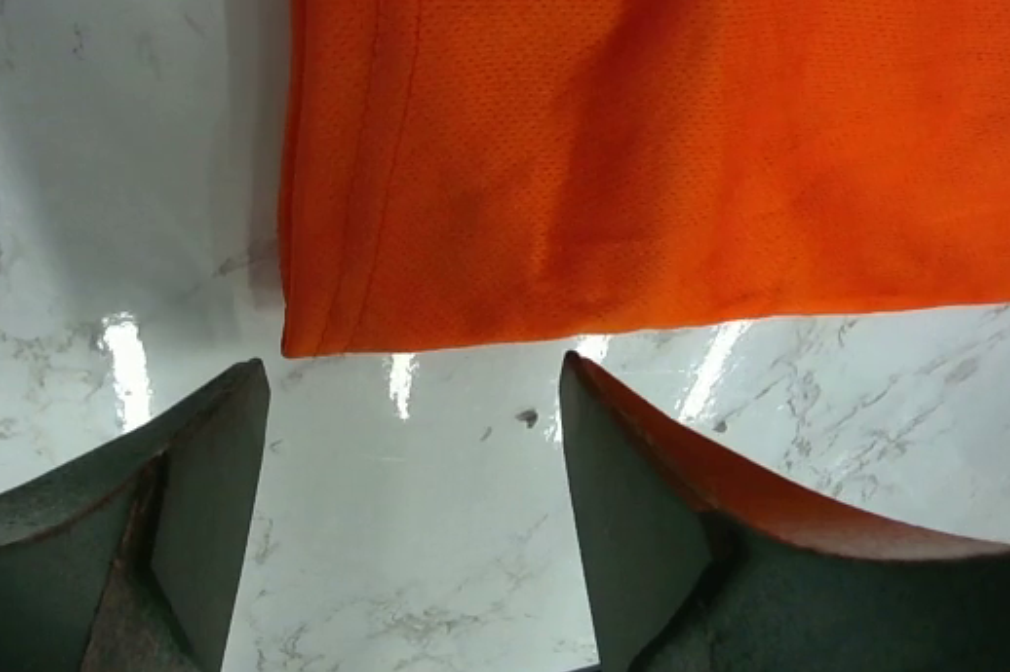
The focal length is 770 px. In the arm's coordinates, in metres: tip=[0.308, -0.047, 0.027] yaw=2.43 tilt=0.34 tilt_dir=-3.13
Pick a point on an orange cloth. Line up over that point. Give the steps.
Orange cloth: at (642, 69)
Where the gripper would land: (398, 351)
Offset right in the image ≈ 0.046 m
Offset up in the image ≈ 0.054 m
Image right, in the arm's axes = (cos(yaw), sin(yaw)) = (cos(2.43), sin(2.43)) = (-0.757, 0.653)
Image up, in the arm's axes = (-sin(yaw), cos(yaw)) = (-0.653, -0.757)
Move = offset right · image right + offset up · image up = 0.046 · (-0.757, 0.653) + 0.054 · (-0.653, -0.757) = (-0.070, -0.011) m
New position = tip + move = (0.308, -0.047) + (-0.070, -0.011) = (0.238, -0.058) m
Distance to move = √((-0.070)² + (-0.011)²) = 0.071 m
Lined up already (within 0.02 m)? 0.071 ≥ 0.02, so no
